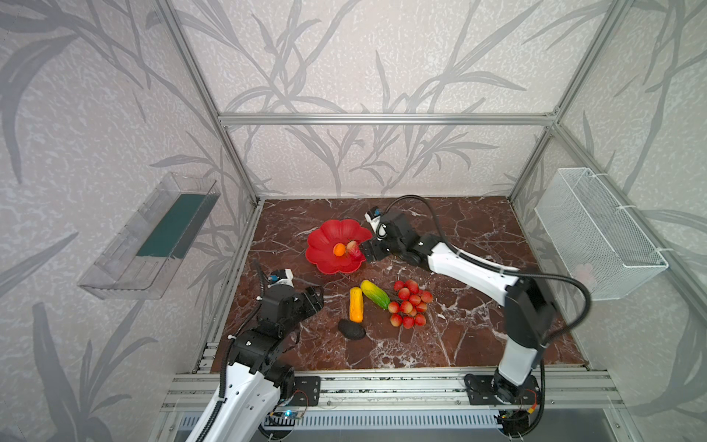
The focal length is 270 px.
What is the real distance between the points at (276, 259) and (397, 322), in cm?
50.8
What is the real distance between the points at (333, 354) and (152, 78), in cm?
90.3
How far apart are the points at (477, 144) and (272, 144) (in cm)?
80.8
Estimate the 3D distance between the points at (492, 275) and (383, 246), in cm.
31.4
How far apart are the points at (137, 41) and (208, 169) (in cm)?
38.3
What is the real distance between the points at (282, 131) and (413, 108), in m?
0.490
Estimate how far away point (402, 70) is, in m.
0.864
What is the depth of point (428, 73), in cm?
86.9
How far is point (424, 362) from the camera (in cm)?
80.9
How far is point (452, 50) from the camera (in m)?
0.822
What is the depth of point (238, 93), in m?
0.906
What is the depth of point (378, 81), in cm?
88.8
